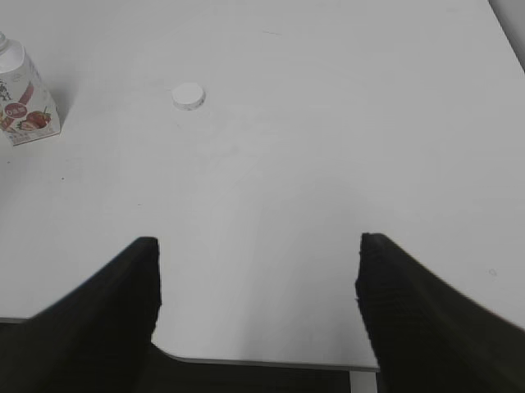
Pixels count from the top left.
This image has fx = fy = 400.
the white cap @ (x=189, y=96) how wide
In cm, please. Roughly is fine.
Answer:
approx. 4 cm
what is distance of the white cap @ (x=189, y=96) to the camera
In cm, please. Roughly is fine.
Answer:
approx. 49 cm
